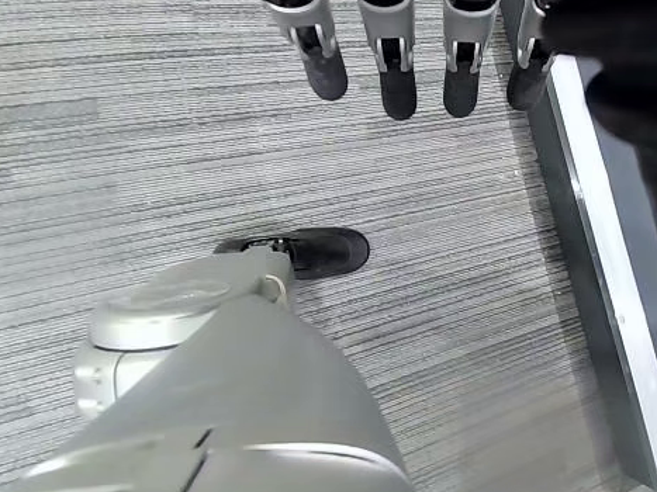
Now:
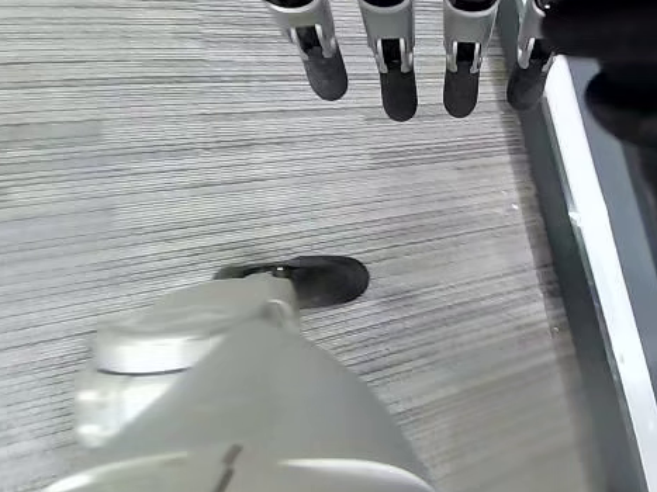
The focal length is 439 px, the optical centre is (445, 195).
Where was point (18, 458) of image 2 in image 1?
[39, 428]
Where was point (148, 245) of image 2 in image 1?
[149, 221]
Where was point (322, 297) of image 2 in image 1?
[324, 267]
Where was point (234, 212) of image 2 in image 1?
[233, 187]
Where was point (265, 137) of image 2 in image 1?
[260, 109]
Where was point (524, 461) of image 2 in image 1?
[528, 421]
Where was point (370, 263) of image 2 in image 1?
[371, 233]
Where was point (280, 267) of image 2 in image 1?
[280, 240]
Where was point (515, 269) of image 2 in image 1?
[517, 235]
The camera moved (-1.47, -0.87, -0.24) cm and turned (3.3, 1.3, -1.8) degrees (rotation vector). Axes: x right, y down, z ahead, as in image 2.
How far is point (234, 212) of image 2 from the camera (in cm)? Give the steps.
Match in image 1: (233, 187)
Lens distortion: small
Without the rotation = (233, 187) rotated by (-3.3, -1.3, 1.8) degrees = (221, 205)
Shift in x = 221 - 234 = -13 px
Pixels from centre = 221 - 445 = -224 px
Depth = (focal length * move right - pixels from centre * move ahead) / shift = (439 * (-1.47) - (-224) * (-0.24)) / (-13) = (-645.33 - 53.76) / (-13) = -699.09 / (-13) = 53.8 cm
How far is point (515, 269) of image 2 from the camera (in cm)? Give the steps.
Match in image 1: (517, 235)
Lens distortion: small
Without the rotation = (517, 235) rotated by (-3.3, -1.3, 1.8) degrees = (506, 263)
Shift in x = 506 - 515 = -9 px, too small to triangulate
Estimated depth ≈ 64.9 cm
